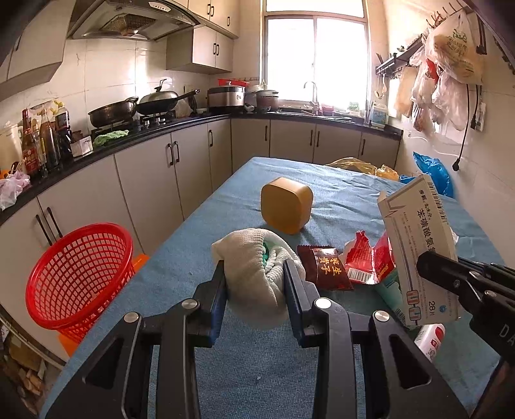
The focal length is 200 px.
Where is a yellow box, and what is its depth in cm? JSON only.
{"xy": [286, 209], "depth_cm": 24.8}
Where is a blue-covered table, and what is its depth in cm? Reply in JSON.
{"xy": [257, 371], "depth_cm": 11.5}
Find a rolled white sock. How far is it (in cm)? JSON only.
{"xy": [254, 290], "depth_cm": 9.4}
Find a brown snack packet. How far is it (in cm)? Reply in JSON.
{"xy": [325, 269], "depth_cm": 17.1}
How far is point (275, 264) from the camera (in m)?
0.113
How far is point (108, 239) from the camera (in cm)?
25.9
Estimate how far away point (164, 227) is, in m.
1.085
